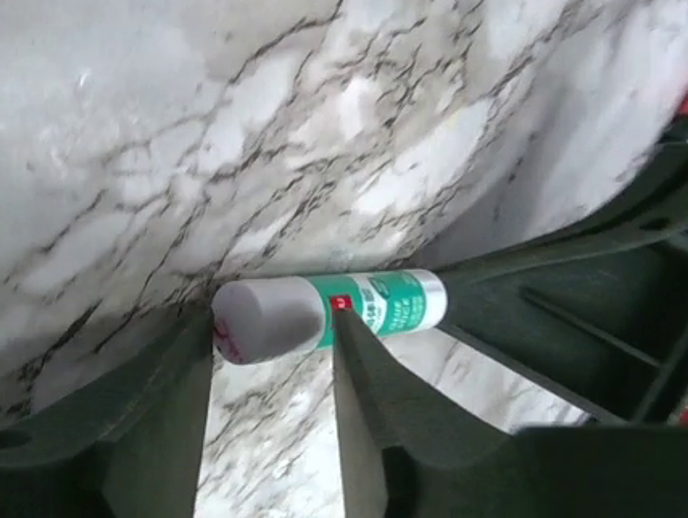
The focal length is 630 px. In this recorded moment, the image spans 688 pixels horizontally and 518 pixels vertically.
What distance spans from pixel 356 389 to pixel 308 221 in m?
0.08

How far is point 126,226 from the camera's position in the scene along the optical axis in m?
0.13

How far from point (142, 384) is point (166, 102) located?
2.33 inches

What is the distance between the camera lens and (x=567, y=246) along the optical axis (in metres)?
0.21

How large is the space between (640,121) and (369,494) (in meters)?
0.37

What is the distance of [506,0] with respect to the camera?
0.22 meters

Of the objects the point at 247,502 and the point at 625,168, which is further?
the point at 625,168

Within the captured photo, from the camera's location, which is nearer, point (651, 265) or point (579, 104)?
point (651, 265)

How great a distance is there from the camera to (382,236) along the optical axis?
203mm

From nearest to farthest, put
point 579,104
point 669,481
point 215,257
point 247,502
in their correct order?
1. point 669,481
2. point 215,257
3. point 247,502
4. point 579,104

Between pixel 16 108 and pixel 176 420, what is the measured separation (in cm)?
5.9

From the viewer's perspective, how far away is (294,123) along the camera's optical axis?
155 mm

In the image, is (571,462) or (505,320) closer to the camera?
(571,462)

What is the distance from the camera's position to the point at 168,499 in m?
0.10

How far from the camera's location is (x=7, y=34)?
0.318 ft

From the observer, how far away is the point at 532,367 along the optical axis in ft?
0.70

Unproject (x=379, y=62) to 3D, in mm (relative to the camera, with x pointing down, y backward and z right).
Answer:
(-54, -173, 10)

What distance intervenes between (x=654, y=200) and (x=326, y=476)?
149 millimetres

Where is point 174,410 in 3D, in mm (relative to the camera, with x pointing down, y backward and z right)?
(25, -105, -28)

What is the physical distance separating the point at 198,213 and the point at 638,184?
17.1cm

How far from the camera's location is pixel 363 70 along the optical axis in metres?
0.17

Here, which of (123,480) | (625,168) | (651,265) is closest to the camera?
(123,480)

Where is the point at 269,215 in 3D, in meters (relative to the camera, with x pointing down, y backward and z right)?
(-0.011, -0.159, -0.019)
